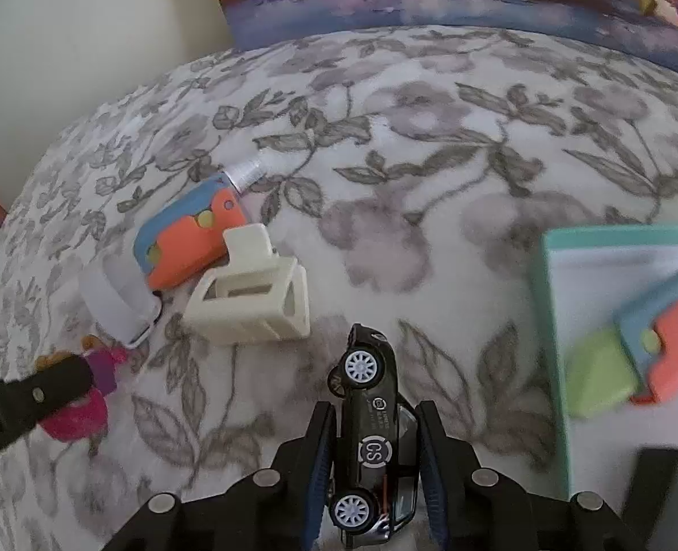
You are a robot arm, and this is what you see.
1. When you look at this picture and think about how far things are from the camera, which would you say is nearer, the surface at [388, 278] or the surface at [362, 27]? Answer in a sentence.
The surface at [388, 278] is the nearer one.
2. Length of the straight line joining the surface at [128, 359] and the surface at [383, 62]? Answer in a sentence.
I get 28.9 cm.
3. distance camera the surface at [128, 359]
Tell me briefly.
Estimated at 18.2 cm.
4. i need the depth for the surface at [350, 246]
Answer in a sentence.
It's about 17.5 cm away.
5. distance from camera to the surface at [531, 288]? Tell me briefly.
Estimated at 14.0 cm.
